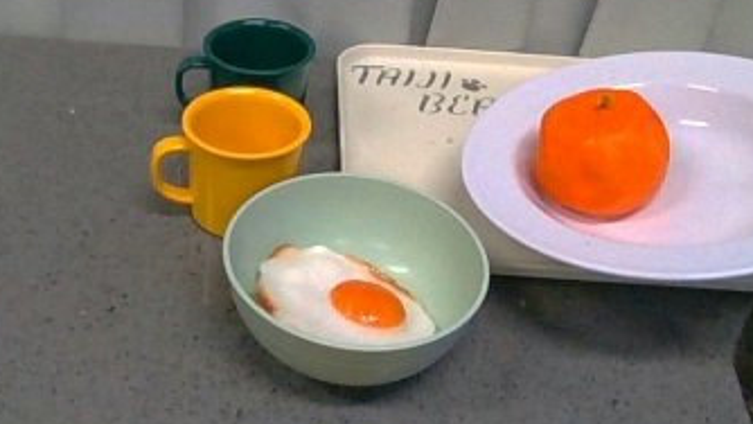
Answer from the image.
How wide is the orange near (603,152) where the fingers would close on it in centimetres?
6.8 centimeters
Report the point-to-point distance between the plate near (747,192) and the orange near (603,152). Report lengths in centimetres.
8.0 centimeters
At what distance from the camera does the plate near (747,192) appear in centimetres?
46.5 centimeters
